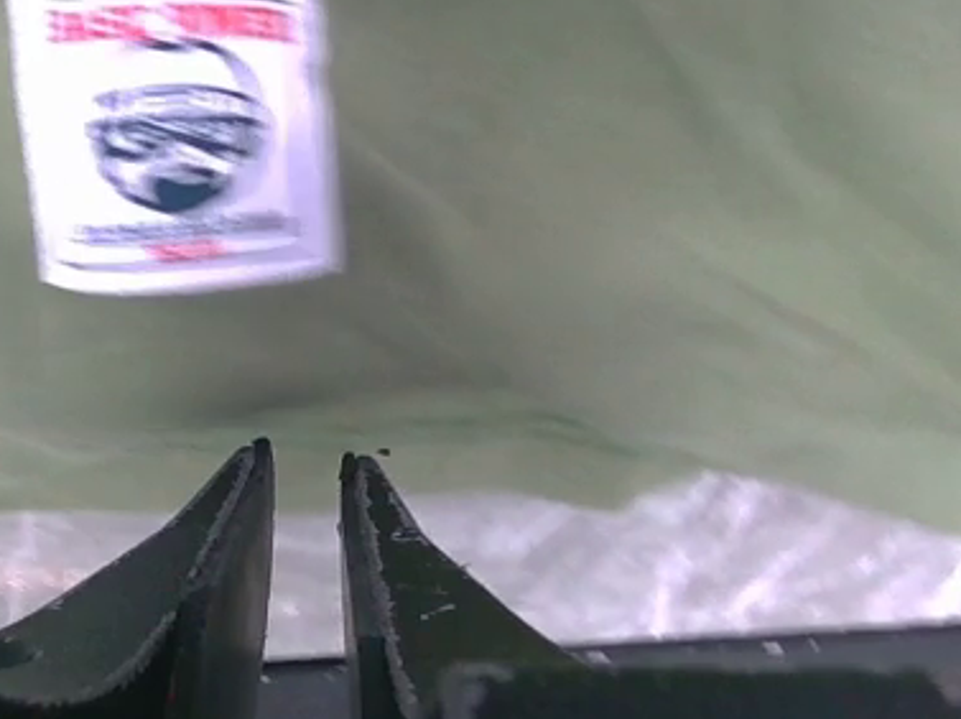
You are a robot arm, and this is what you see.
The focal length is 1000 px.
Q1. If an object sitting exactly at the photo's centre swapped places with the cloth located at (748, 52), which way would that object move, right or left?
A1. right

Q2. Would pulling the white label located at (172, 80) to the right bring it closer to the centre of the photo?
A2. yes

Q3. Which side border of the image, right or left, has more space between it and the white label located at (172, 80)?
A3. right

